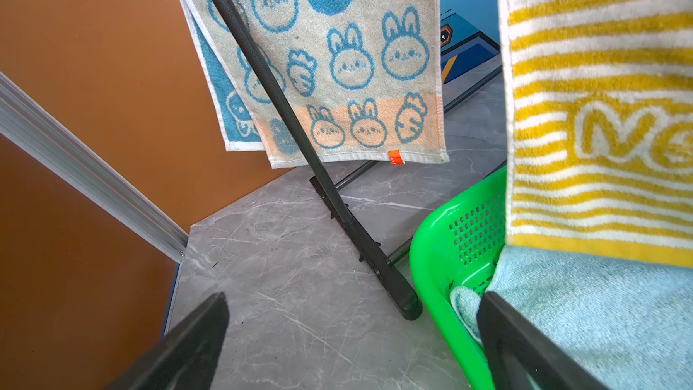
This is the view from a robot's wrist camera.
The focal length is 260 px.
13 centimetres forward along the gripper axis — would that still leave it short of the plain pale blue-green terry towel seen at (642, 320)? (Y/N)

N

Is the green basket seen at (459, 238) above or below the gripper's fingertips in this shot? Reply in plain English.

The green basket seen at (459, 238) appears above the gripper's fingertips in the shot.

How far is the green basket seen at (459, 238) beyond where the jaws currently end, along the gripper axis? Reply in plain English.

16.9 centimetres more.

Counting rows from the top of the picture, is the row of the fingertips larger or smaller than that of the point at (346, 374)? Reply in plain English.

The row number is smaller for the fingertips.

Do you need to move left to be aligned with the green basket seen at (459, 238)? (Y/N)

N

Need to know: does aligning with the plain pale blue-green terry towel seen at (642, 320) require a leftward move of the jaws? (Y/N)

N

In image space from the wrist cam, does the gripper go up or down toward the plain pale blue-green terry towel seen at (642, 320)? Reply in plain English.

Go down to aim at the plain pale blue-green terry towel seen at (642, 320).

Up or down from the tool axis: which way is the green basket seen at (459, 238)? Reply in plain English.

For pointing at the green basket seen at (459, 238), the required vertical shift in the end effector's frame is down.

